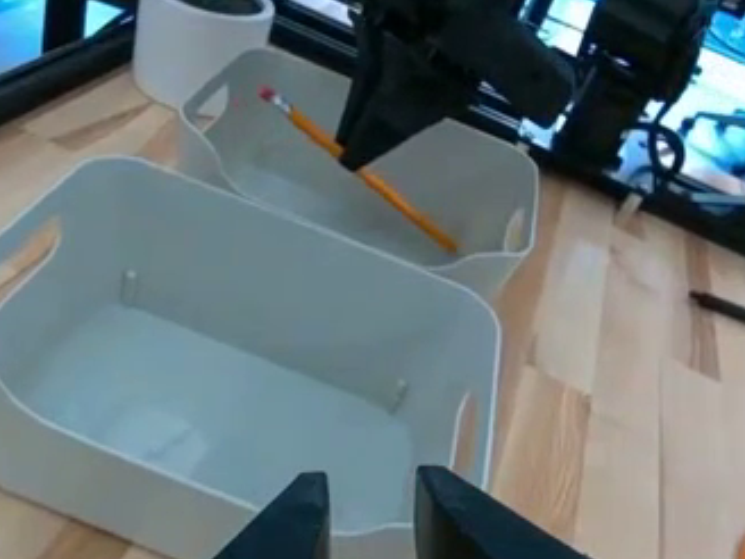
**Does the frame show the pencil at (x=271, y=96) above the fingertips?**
yes

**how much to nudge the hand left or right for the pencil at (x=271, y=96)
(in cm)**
left: 3.1

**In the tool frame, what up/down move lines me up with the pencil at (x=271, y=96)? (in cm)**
up: 6.1

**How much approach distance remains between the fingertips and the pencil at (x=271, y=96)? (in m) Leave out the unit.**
0.414

